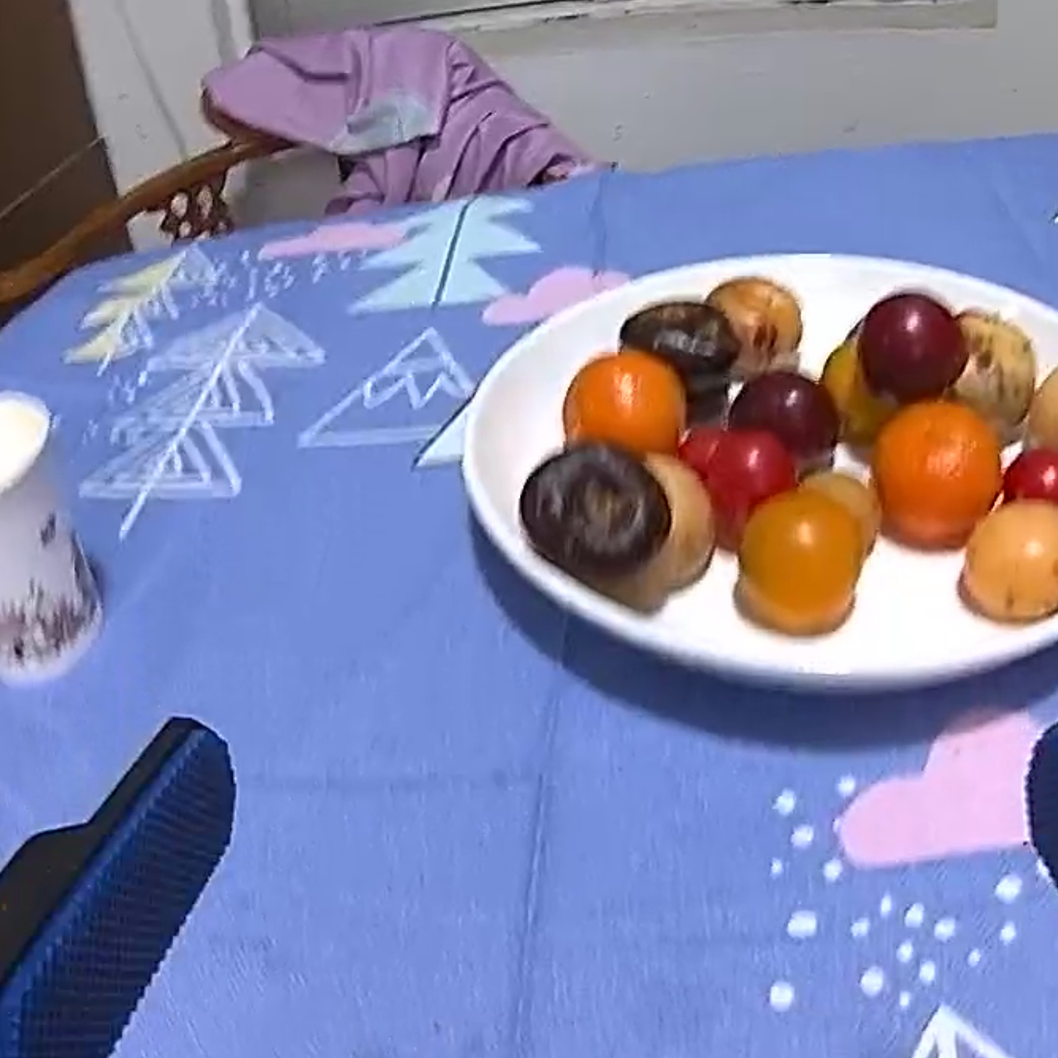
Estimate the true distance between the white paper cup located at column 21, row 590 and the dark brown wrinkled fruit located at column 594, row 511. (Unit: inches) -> Approximately 7.7 inches
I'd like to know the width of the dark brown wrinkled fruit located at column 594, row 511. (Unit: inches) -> Approximately 1.6 inches
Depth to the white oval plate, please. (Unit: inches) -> Approximately 14.6 inches
